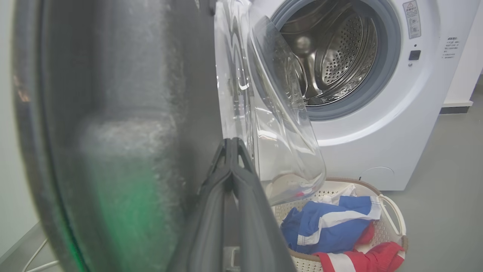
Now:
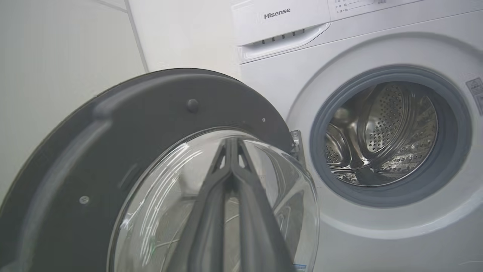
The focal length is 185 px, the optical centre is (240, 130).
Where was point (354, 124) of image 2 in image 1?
[313, 55]
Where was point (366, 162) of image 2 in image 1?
[319, 93]
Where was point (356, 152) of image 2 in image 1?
[312, 82]
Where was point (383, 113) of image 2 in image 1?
[342, 46]
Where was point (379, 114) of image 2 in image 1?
[338, 46]
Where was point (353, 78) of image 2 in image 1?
out of view
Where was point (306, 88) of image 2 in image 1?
out of view
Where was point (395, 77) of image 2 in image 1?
out of view
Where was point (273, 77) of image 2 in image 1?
out of view
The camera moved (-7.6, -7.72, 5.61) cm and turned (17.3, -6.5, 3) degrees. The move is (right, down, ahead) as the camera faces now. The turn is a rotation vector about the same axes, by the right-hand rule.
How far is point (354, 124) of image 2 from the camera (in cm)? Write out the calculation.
Match in image 1: (313, 55)
Lens distortion: small
With the camera's turn undone = (313, 55) rotated by (-17.3, 6.5, -3) degrees = (329, 108)
Parallax in x = 329 − 354 = -25 px
Pixels from centre = 329 − 240 = 89 px
Depth = (focal length × move right − pixels from centre × move ahead) ÷ parallax = (185 × (-7.6) − 89 × 5.61) ÷ (-25) = (-1406 − 499.29) ÷ (-25) = -1905.29 ÷ (-25) = 76.2 cm
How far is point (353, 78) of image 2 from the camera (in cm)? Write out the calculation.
Match in image 1: out of view, so can't triangulate
Depth by eye ≈ 40.1 cm
